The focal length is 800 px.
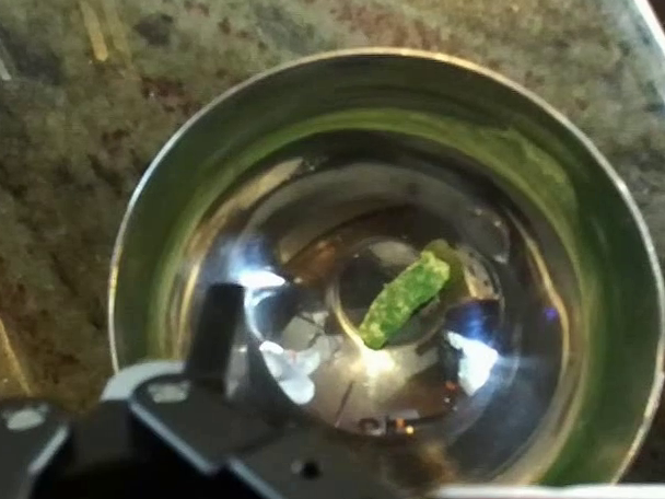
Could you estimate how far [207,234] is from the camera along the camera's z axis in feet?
0.656

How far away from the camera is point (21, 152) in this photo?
250 millimetres

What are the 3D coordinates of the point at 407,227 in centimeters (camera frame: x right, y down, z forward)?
(1.9, -0.6, 21.1)

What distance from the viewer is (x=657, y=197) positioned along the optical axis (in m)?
0.224

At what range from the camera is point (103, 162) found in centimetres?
24.6

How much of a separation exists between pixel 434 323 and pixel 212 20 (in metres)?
0.111

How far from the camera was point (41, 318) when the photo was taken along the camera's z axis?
254 millimetres

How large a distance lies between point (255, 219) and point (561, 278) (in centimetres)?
7.6

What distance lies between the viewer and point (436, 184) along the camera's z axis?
200 millimetres

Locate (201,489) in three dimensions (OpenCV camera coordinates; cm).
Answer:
(-1.6, 2.9, 9.9)

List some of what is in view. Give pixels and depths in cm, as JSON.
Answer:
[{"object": "round shiny steel bowl", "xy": [388, 91], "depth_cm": 18.7}, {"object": "speckled granite counter", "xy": [16, 193], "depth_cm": 25.1}]

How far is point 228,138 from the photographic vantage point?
191 mm

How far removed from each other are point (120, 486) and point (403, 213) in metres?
0.115

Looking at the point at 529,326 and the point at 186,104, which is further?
the point at 186,104

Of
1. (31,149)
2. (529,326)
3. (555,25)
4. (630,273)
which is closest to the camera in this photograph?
(630,273)

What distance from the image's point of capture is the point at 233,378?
136mm

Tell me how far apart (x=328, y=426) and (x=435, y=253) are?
0.052 metres

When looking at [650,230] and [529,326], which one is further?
[650,230]
